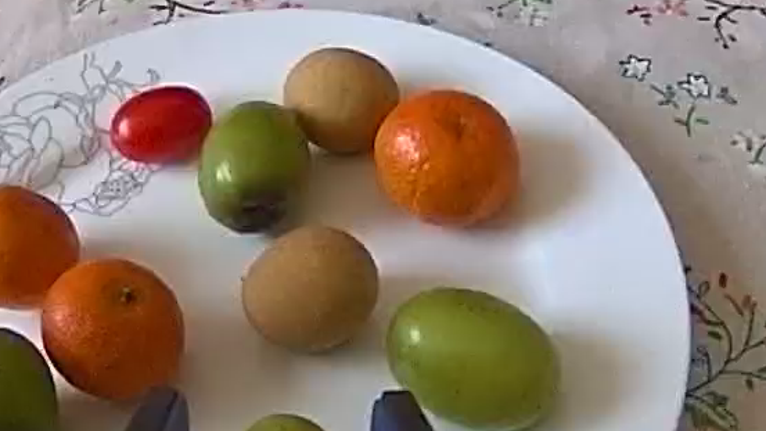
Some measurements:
Query: 5 centimeters wide hole, the tan round fruit at (313, 287) pass or not
Result: Yes
Query: The white plate and the red tomato: which of them is farther from the lens?
Result: red tomato
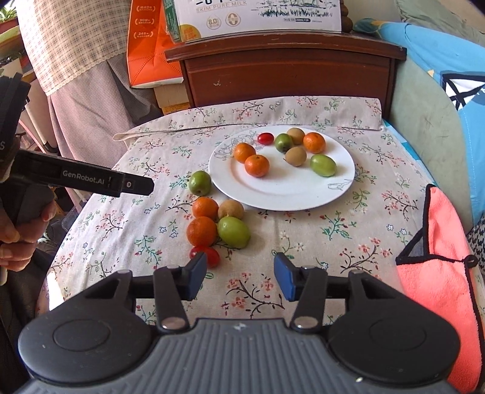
Query: The white plate and the floral cloth: which of them is farther from the lens?
Result: white plate
